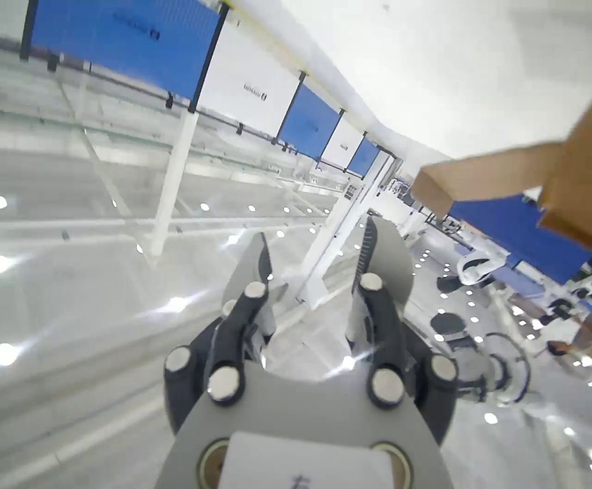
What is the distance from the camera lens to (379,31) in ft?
0.822

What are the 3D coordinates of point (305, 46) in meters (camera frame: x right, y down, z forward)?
(0.043, -1.954, 2.288)

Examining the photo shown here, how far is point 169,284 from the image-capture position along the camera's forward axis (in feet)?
14.156

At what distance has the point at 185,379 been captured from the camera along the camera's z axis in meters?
0.066

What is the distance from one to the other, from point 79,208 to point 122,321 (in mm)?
2374

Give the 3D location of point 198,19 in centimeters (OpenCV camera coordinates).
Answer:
(-110.9, -224.1, 218.9)

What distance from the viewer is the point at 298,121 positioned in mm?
3927

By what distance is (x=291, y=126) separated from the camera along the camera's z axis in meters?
3.898

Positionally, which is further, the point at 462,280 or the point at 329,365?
the point at 329,365

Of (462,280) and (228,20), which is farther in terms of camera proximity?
(228,20)

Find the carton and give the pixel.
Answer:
(514,171)

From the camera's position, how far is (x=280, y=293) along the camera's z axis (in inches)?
230.83

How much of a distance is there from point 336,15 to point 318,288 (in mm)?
5728

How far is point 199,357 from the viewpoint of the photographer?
7.0 cm

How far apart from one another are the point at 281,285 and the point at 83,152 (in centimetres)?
501.3

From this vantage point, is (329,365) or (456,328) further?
(329,365)

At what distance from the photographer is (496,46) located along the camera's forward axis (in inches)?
6.85

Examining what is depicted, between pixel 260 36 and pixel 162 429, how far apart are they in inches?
213.11
